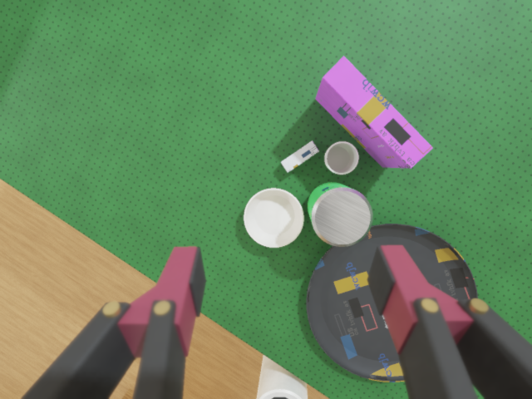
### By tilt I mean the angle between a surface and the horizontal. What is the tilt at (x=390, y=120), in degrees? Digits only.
0

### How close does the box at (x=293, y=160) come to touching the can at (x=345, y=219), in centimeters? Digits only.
4.4

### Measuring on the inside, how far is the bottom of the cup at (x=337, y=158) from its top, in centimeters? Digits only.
4.0

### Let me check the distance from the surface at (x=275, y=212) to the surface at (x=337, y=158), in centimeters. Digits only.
12.6

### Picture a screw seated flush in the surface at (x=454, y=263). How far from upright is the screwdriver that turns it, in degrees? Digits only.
27

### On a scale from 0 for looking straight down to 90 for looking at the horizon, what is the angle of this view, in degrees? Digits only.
8

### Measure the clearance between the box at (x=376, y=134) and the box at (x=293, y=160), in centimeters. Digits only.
4.9

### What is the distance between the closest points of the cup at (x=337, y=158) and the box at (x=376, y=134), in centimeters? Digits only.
1.6

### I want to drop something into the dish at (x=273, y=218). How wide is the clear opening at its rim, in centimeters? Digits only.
8.6

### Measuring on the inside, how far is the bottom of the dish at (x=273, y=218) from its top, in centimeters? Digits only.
2.6

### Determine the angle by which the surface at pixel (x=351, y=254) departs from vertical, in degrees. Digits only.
90

